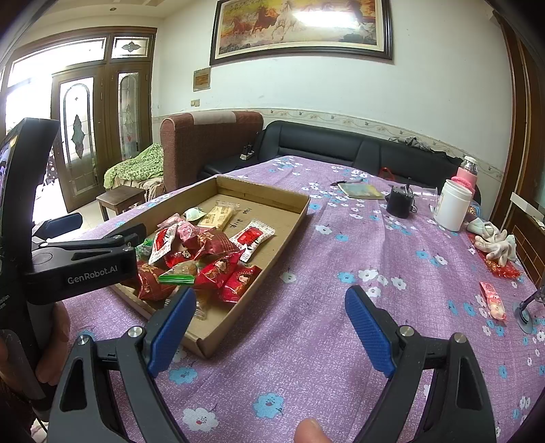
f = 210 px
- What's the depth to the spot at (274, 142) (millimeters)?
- 1612 millimeters.
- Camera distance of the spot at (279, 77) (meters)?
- 1.578 meters.
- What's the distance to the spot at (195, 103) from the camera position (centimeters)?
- 216.3 centimeters.
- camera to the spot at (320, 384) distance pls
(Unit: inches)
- 5.1 inches.
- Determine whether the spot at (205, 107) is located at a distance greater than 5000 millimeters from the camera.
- No.
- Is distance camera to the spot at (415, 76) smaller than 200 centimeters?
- Yes.
